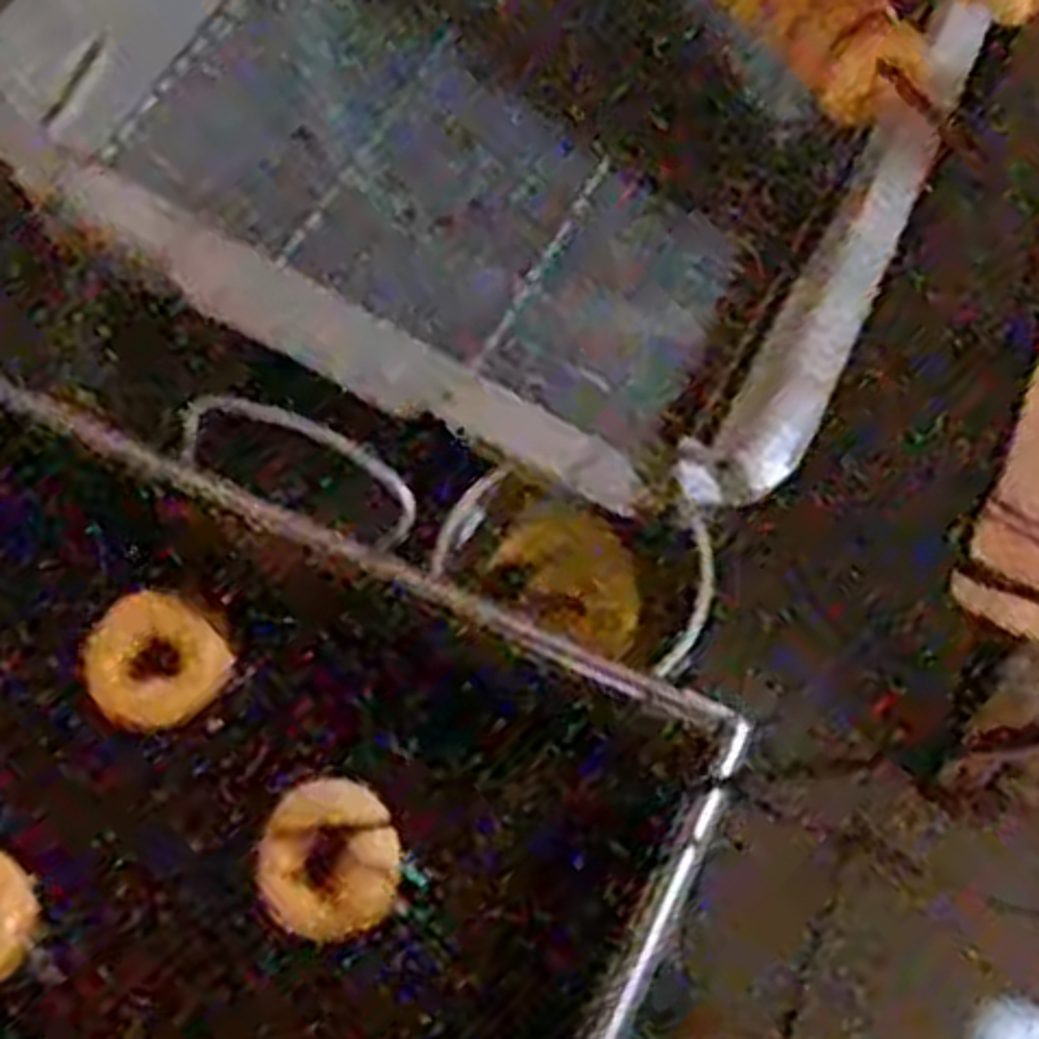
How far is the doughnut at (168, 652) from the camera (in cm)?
77.2
